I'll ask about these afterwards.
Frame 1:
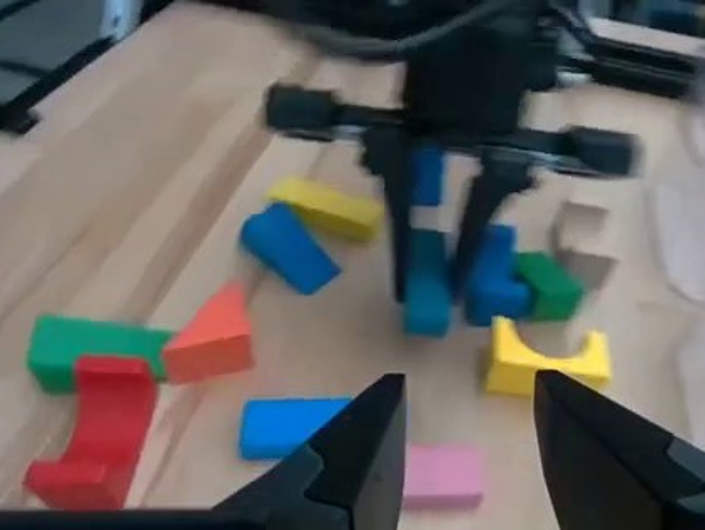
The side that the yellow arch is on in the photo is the right.
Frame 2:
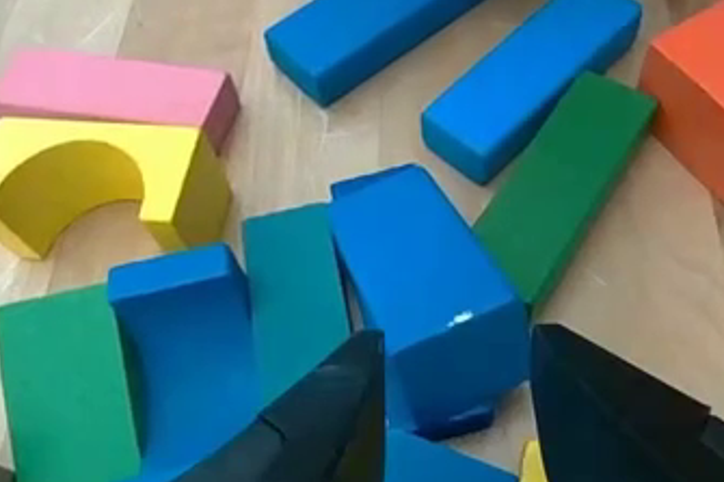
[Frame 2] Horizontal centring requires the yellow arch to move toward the right.
